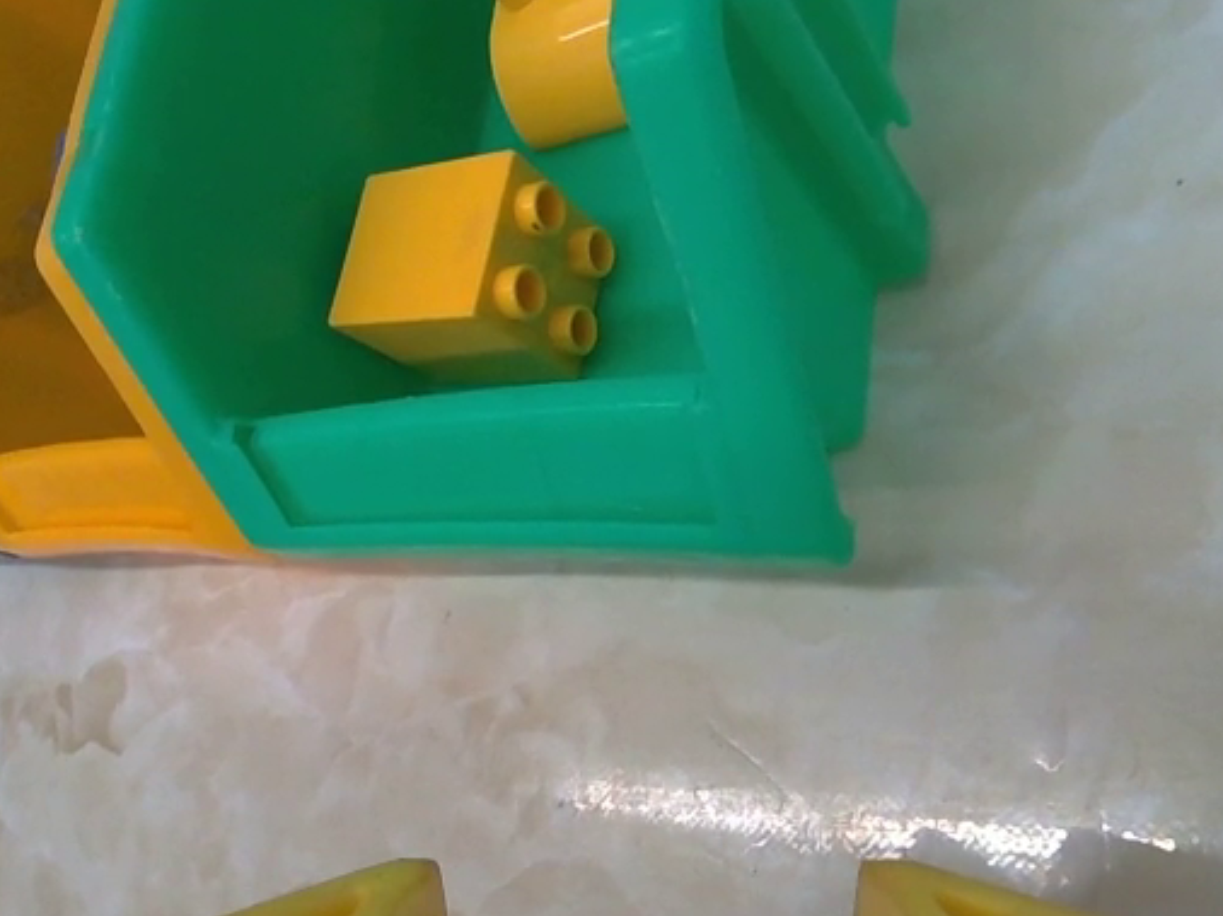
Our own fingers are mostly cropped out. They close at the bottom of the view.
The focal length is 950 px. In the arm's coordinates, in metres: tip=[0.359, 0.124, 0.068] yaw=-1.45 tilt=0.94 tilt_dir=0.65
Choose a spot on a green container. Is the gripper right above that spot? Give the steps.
Green container: at (595, 479)
Going straight down, the gripper lands at: (872, 891)
Gap right in the image ≈ -0.020 m
Gap up in the image ≈ 0.056 m
Image right, in the arm's axes = (cos(yaw), sin(yaw)) = (cos(-1.45), sin(-1.45)) = (0.121, -0.993)
Image up, in the arm's axes = (-sin(yaw), cos(yaw)) = (0.993, 0.121)
Move = gap right · image right + gap up · image up = -0.020 · (0.121, -0.993) + 0.056 · (0.993, 0.121) = (0.053, 0.027) m
New position = tip + move = (0.359, 0.124) + (0.053, 0.027) = (0.412, 0.151) m
Distance to move = √(0.053² + 0.027²) = 0.059 m
Lined up (within 0.02 m)? 0.059 ≥ 0.02, so no
